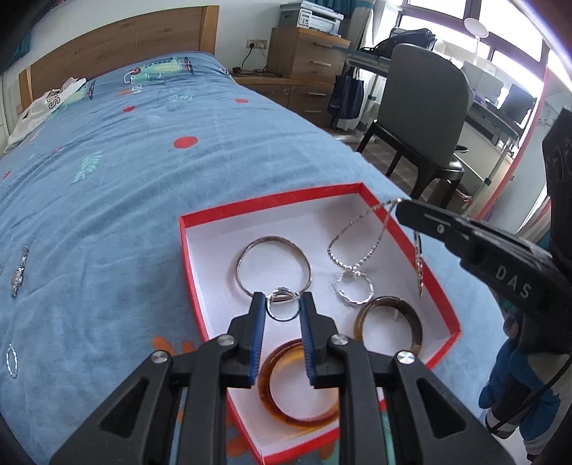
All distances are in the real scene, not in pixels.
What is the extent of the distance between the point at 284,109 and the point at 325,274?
539 millimetres

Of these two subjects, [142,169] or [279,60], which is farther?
[279,60]

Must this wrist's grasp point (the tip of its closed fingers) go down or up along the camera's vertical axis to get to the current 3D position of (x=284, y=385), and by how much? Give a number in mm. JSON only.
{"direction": "down", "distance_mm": 75}

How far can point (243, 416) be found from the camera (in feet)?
0.396

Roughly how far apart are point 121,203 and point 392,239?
1.073 feet

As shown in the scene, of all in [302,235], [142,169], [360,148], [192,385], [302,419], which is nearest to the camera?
[192,385]

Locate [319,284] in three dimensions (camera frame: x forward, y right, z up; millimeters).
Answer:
(202, 34, -41)

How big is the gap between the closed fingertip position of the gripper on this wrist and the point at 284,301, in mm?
56

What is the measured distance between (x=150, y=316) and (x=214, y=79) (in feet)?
3.361

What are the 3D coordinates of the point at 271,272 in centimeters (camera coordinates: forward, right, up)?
(20.2, -1.1, -2.9)

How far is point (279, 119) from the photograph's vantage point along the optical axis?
18.05 inches

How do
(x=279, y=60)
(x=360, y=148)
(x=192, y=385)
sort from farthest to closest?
1. (x=279, y=60)
2. (x=360, y=148)
3. (x=192, y=385)

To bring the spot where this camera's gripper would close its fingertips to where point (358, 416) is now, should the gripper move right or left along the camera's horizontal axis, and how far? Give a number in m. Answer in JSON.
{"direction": "right", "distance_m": 0.019}

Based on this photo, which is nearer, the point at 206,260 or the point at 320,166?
the point at 206,260

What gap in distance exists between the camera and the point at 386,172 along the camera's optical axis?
53.50 inches

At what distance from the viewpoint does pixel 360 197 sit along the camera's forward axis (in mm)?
250

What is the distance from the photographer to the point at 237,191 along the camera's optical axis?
10.26 inches

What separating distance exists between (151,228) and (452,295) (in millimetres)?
365

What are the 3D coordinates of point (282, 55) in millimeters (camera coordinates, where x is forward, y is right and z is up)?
(1195, -8, 1363)

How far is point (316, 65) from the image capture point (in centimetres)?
121.3

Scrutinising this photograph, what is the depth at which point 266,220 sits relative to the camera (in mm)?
229

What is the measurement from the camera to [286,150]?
1.117ft

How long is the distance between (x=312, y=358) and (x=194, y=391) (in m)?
0.041

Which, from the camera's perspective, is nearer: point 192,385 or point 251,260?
point 192,385

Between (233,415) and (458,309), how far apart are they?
0.265 meters

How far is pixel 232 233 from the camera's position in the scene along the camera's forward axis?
0.219 metres

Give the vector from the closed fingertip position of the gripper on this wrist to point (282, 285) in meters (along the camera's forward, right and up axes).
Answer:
(0.065, 0.000, -0.005)
